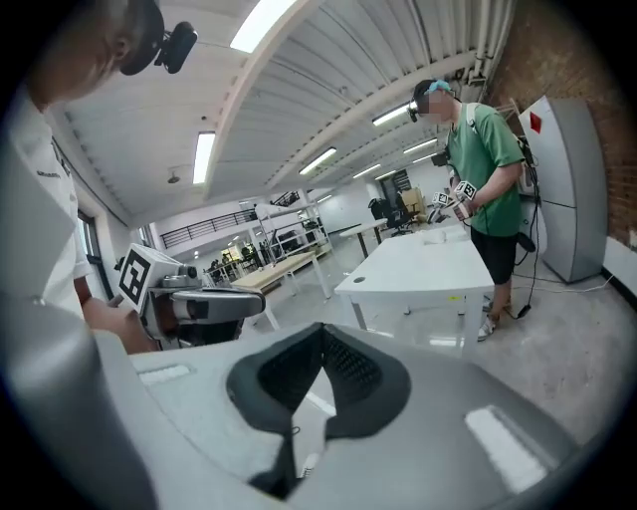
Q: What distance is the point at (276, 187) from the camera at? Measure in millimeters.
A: 4636 millimeters
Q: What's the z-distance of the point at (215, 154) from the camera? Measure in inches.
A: 73.5 inches
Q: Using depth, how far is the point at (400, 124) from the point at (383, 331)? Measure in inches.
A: 186.0 inches
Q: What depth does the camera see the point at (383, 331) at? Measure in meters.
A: 1.259 meters
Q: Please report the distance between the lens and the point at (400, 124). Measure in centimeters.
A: 306.0 centimeters
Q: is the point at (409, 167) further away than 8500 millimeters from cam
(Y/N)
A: N
